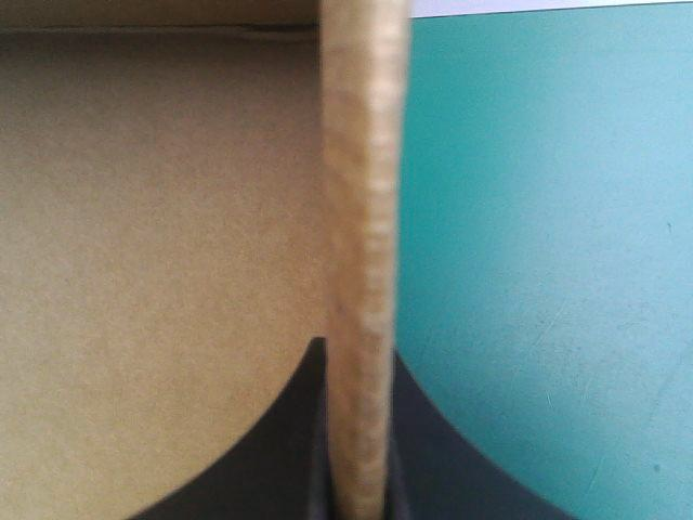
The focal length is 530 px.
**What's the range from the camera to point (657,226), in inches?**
16.1 in

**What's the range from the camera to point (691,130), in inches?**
16.9 in

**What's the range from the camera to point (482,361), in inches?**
16.6 in

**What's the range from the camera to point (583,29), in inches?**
20.1 in

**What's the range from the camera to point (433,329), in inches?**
17.7 in

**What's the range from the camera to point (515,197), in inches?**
18.4 in

